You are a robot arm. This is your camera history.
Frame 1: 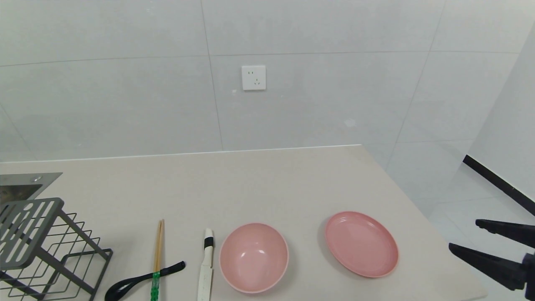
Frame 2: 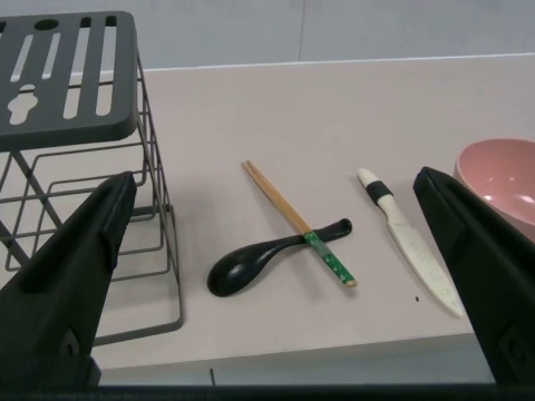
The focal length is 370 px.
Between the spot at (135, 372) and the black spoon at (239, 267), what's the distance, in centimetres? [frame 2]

approx. 11.9cm

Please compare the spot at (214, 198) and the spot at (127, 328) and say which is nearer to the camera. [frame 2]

the spot at (127, 328)

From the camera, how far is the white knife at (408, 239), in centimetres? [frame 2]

approx. 37.5cm

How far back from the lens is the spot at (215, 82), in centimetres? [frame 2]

approx. 66.8cm

